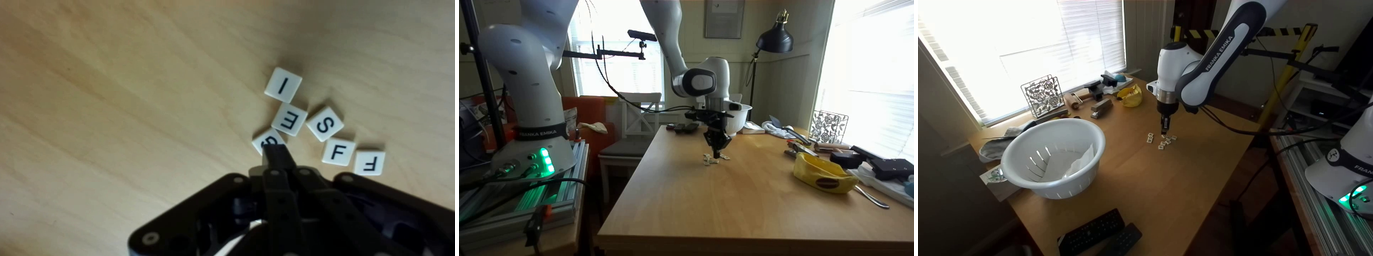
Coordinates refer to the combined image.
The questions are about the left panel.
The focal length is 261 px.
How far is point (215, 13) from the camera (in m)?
0.157
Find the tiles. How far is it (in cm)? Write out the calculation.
Location: (289, 119)
Edges: (283, 132), (295, 107)
Size in pixels = √((295 - 283)² + (132 - 107)²) = 28 px
Actual size ≈ 1.8 cm
Depth = focal length × actual size / size in pixels = 261 × 1.8 / 28 = 16.8 cm
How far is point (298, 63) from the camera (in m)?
0.164
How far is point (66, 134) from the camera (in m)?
0.189
